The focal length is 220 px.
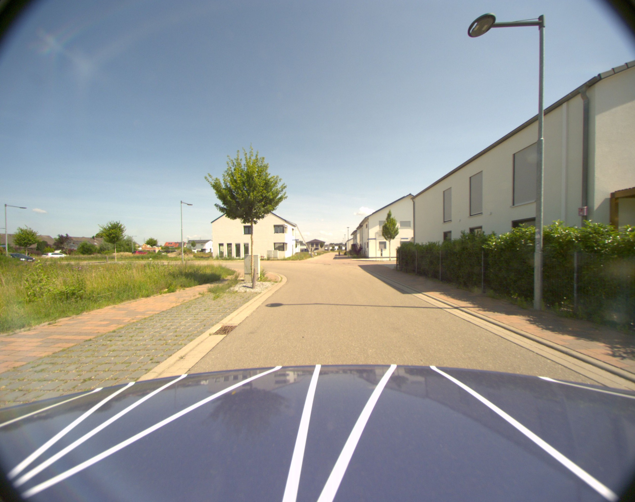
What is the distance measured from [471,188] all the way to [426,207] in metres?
5.66

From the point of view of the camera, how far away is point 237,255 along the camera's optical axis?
36.1 metres

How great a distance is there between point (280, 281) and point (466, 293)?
29.0 feet

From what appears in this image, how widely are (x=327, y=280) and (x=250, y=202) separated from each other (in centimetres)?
599

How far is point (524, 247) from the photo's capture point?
19.0 ft

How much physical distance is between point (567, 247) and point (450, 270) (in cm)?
417

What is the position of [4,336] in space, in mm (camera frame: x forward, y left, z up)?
(4185, 5892, -1564)

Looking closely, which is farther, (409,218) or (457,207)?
(409,218)

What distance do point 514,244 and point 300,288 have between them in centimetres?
748

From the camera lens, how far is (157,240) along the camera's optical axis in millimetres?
72716

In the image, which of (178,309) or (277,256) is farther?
(277,256)

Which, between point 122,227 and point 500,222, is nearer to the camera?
point 500,222

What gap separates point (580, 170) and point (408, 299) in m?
6.20

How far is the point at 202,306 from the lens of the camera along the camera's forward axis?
6.98m

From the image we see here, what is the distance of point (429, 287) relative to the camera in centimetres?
890

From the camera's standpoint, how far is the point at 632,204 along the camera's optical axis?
19.9ft

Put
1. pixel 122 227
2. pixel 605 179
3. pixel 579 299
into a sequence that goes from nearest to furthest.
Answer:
pixel 579 299
pixel 605 179
pixel 122 227

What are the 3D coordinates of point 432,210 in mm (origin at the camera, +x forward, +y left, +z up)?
(16386, -8351, 3147)

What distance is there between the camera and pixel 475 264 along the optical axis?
7.42m

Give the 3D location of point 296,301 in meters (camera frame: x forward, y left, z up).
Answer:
(7.62, 0.77, -1.62)

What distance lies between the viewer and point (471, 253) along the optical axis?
7551 millimetres

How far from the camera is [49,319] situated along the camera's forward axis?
16.8 ft

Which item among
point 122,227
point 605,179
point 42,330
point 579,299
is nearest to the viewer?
point 579,299
